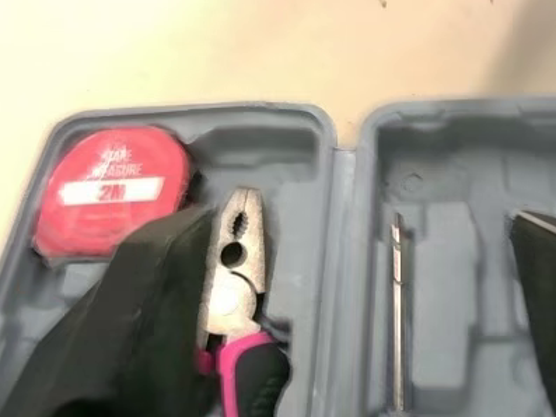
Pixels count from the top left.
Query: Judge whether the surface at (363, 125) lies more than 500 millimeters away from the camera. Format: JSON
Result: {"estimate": false}
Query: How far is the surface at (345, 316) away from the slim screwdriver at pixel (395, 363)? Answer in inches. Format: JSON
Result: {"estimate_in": 0.9}
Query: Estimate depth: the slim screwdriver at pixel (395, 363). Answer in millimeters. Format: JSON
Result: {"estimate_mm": 165}
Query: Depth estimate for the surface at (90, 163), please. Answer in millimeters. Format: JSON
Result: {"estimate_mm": 211}
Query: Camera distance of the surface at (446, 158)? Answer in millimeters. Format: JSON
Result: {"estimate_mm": 196}
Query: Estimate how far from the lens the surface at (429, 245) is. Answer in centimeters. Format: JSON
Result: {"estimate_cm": 18.0}
